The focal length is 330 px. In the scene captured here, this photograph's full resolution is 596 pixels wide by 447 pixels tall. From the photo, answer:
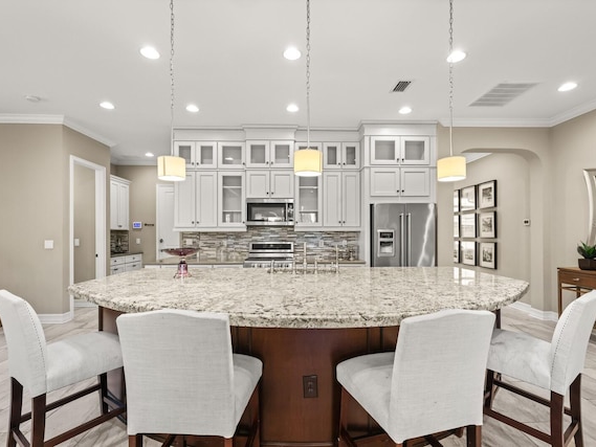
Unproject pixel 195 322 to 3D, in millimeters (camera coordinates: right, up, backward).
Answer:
(-342, -332, -1106)

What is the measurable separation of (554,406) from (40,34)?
156 inches

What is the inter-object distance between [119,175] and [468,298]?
721 cm

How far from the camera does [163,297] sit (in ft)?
5.30

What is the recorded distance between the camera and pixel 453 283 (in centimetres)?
206

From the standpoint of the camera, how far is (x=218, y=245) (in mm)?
5259

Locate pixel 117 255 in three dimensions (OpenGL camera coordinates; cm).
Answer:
(-333, -60, -611)

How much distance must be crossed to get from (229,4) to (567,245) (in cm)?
481

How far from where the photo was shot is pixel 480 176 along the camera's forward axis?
245 inches

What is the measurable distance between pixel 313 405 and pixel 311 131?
13.0 ft

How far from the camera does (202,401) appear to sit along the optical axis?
3.87ft

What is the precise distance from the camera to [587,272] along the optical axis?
3690mm

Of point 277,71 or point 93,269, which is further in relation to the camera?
point 93,269

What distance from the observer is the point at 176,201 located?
4827 mm

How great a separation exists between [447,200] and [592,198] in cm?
155

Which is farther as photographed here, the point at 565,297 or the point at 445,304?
the point at 565,297

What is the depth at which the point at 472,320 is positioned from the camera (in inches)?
45.0

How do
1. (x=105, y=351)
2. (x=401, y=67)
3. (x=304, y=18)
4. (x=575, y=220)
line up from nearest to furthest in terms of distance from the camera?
(x=105, y=351)
(x=304, y=18)
(x=401, y=67)
(x=575, y=220)

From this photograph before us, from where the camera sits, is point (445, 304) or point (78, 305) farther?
point (78, 305)

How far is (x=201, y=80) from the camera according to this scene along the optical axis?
331 cm

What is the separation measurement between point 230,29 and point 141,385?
95.0 inches

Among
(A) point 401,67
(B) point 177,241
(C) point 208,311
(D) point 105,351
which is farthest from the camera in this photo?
(B) point 177,241

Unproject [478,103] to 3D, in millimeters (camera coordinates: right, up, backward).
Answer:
(2123, 1419, -3929)
